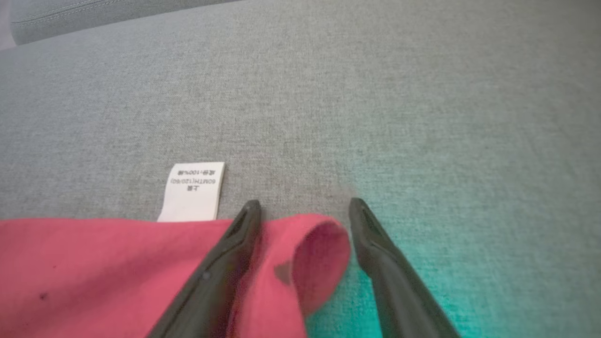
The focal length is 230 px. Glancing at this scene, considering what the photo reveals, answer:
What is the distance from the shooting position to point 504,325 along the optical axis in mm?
81

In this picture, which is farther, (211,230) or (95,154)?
(95,154)

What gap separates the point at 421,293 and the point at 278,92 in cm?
11.6

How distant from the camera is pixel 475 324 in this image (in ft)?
0.267

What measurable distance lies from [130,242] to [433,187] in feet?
0.430

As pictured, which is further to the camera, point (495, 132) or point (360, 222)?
point (495, 132)

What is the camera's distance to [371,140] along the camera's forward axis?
0.369 feet

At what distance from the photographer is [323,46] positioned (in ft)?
0.475

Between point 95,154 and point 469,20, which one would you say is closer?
point 95,154

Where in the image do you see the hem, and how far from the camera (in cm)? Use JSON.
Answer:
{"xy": [319, 254], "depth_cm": 9.0}

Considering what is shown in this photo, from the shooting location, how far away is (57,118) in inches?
5.60

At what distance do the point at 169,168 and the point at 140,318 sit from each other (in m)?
0.067

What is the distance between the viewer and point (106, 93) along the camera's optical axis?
0.480ft

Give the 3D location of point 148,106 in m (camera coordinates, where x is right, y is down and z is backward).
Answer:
(-0.091, -0.049, -0.136)

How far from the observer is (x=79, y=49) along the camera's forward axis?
0.180 m

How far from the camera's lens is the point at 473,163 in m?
0.104

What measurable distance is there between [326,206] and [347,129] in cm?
4.2

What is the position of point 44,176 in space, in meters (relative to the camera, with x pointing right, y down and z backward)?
(-0.144, -0.006, -0.123)
